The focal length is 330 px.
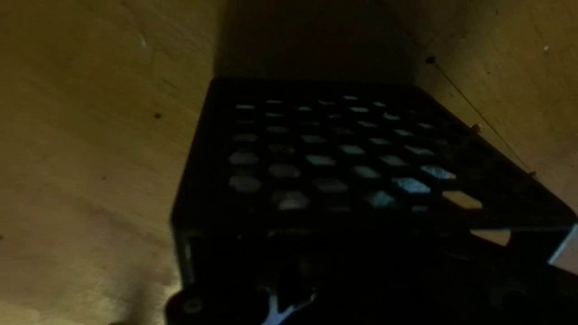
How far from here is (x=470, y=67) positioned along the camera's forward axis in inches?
8.44

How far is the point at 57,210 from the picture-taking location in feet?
0.821

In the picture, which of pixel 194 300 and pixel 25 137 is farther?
pixel 25 137

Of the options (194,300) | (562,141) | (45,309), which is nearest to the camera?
(194,300)

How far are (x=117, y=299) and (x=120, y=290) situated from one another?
0.014m

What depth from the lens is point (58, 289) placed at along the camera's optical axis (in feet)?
0.979

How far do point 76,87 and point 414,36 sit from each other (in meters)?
0.206

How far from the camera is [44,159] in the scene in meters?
0.225

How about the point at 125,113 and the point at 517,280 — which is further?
the point at 125,113

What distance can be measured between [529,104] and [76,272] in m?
0.385

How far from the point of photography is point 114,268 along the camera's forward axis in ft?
0.953

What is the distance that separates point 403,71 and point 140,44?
16.0 centimetres

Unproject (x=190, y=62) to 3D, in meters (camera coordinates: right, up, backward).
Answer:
(-0.059, 0.061, -0.197)

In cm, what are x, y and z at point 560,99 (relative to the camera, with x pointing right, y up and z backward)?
(19.0, 4.5, -23.4)

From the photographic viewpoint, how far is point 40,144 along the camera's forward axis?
0.219 meters

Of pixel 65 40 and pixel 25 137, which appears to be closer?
pixel 65 40

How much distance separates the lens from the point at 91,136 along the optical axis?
0.219 meters

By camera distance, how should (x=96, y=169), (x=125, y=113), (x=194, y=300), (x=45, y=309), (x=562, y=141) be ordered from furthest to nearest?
(x=45, y=309), (x=562, y=141), (x=96, y=169), (x=125, y=113), (x=194, y=300)

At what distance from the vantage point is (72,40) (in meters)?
0.185

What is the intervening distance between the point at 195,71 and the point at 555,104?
0.249 metres

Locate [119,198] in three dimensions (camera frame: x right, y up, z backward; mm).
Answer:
(-128, -26, -249)

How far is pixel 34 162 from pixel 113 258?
0.337 feet

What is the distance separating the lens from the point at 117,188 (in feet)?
0.799
